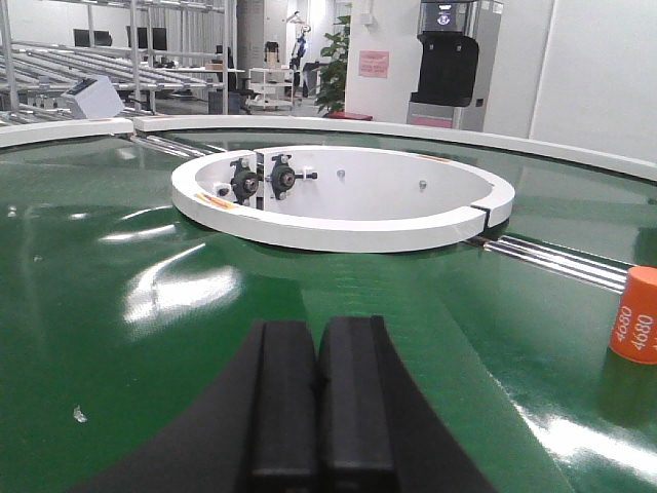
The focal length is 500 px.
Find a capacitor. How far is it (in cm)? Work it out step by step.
Pixel: (636, 317)
Opposite edges: (632, 267), (632, 362)
Span in pixels = 362 − 267 = 95 px
Physical span ≈ 8.4 cm
Depth = focal length × physical span / span in pixels = 500 × 8.4 / 95 = 44.2 cm
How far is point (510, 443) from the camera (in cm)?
34.7
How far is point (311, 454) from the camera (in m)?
0.080
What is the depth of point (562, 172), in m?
1.238
